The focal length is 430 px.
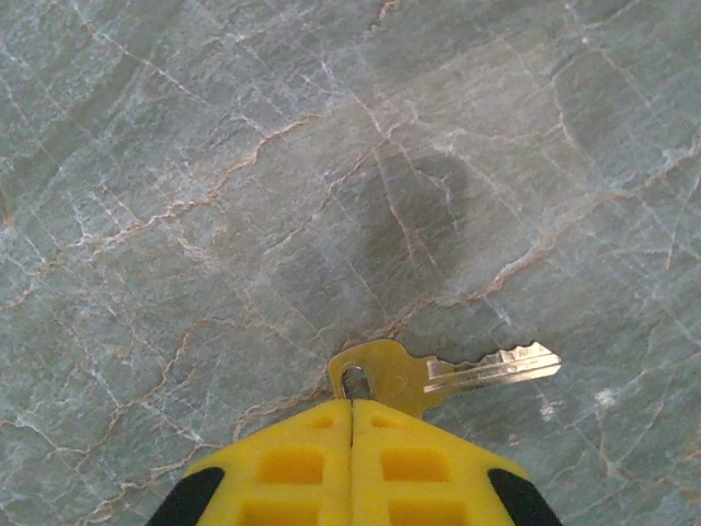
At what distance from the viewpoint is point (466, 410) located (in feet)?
0.332

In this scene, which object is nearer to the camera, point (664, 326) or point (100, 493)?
point (664, 326)

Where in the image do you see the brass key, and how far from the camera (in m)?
(438,373), 0.101 m

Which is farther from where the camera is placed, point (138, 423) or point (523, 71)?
point (138, 423)

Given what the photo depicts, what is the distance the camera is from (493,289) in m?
0.097

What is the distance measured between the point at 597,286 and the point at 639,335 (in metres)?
0.015

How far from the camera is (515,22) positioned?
0.090 m

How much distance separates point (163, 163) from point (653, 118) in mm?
109

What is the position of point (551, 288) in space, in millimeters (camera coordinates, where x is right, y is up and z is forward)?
(44, -7, 96)

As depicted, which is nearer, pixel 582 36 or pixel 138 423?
pixel 582 36

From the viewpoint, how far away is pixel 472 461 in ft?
0.213

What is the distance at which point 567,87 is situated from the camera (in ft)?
0.296

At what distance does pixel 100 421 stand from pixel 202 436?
1.11 inches

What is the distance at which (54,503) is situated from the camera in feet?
0.383

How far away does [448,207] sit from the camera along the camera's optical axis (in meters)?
0.096

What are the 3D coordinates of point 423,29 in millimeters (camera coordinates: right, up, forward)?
(15, 50, 92)

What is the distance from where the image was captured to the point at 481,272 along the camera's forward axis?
0.318 ft
